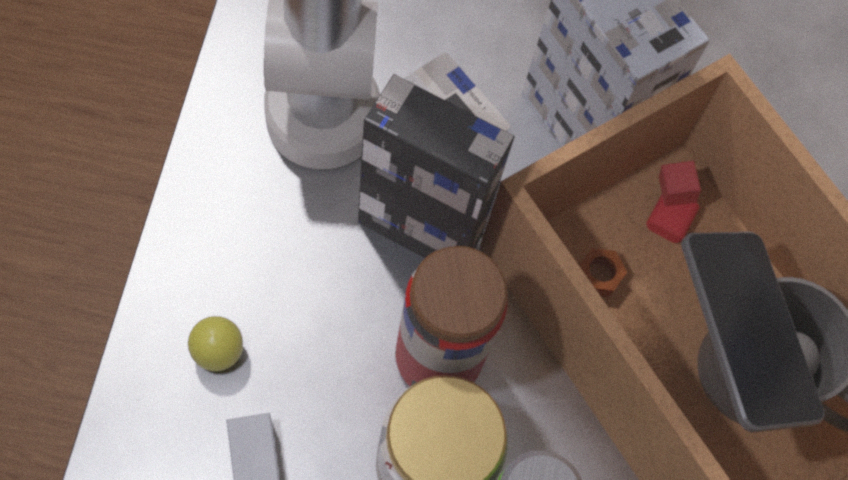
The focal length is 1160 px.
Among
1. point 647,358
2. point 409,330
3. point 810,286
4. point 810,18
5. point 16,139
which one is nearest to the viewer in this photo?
point 409,330

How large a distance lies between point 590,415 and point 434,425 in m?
0.169

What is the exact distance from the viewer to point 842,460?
33.60 inches

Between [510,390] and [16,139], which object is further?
[16,139]

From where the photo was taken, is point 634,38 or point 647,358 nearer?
point 634,38

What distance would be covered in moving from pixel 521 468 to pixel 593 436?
16.1 cm

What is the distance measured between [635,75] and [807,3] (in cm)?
31.6

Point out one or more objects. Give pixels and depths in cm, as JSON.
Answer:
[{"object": "phone", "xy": [752, 331], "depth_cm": 77.7}, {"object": "jar", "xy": [450, 315], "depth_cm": 71.6}]

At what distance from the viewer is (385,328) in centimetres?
86.8

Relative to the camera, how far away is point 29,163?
6.159 ft

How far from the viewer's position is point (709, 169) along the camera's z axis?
3.024 feet

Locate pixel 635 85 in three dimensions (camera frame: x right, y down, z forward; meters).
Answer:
(0.141, -0.103, 0.777)

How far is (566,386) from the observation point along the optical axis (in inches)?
33.92

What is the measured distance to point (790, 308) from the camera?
85.9 centimetres

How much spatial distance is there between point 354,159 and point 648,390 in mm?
305

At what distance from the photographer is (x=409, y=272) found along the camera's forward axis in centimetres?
88.5

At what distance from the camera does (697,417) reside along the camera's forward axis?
2.813ft

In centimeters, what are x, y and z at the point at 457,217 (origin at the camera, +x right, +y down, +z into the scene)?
(2.3, -1.5, 79.4)
